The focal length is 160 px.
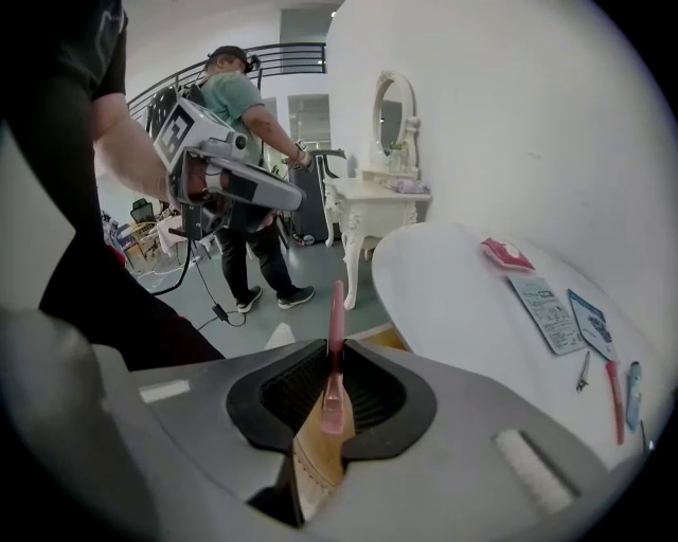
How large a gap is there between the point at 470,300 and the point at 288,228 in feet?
7.423

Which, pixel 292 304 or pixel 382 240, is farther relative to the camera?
pixel 292 304

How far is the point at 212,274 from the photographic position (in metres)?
1.662

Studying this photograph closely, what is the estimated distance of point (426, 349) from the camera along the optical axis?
0.423 feet

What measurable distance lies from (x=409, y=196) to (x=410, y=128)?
0.422 metres

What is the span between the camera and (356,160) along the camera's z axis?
163.5 centimetres

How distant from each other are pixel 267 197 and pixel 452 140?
85.7 centimetres

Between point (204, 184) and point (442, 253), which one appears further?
point (442, 253)

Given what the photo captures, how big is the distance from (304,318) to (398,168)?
1146mm

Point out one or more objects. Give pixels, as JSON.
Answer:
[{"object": "thin pink stick", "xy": [335, 318]}]

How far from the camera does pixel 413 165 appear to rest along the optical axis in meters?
0.774

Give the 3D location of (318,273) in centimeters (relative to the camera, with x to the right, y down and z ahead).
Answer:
(-19.8, 5.9, 154.1)

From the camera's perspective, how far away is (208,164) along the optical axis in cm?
12.7

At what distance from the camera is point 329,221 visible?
1.883 m

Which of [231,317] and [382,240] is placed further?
[231,317]

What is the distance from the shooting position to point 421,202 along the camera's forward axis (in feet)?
2.729

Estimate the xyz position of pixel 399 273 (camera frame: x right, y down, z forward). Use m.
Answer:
(0.090, 0.009, 0.226)

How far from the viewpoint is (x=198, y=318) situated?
1129mm
